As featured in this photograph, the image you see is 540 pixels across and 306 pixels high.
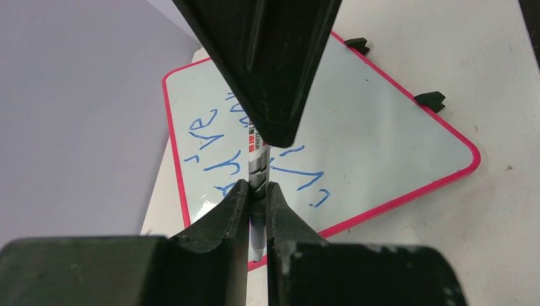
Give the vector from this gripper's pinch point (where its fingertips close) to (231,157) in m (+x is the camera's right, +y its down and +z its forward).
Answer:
(-0.035, -0.015, 0.150)

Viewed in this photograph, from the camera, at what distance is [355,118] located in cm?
30.6

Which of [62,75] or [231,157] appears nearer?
[231,157]

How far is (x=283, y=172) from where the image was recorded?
275 mm

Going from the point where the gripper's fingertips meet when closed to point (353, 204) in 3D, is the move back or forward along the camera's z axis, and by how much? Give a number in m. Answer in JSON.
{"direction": "forward", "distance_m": 0.091}

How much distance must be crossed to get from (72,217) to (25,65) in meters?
0.308

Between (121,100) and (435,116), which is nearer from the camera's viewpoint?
(435,116)

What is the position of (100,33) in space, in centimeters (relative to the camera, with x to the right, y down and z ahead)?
(-39.9, -29.1, 64.7)

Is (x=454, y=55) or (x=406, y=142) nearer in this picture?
(x=406, y=142)

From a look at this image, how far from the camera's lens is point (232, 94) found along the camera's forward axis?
373 millimetres

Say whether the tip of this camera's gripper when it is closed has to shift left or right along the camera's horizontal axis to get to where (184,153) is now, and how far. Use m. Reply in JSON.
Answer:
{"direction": "left", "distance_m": 0.091}

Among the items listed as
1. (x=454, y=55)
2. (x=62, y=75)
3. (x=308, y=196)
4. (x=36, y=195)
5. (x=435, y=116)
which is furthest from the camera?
(x=62, y=75)

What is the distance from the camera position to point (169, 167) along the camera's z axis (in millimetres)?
675

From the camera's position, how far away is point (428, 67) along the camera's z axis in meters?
0.340

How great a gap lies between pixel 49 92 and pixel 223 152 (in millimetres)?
479

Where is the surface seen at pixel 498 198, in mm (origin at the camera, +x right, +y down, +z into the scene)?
(211, 39, 250)

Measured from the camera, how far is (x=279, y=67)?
98 mm

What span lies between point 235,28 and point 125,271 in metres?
0.082

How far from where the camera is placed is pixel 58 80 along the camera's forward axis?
0.565 meters

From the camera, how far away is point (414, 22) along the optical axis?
0.377 metres

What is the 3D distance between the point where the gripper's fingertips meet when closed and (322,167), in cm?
13.5

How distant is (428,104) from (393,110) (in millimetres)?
38

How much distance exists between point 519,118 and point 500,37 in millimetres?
103

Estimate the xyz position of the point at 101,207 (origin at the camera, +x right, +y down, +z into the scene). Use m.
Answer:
(-0.366, 0.112, 0.600)

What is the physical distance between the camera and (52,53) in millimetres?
563

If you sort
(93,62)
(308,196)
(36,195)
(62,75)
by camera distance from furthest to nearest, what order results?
(93,62) → (62,75) → (36,195) → (308,196)

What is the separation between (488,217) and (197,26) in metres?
0.293
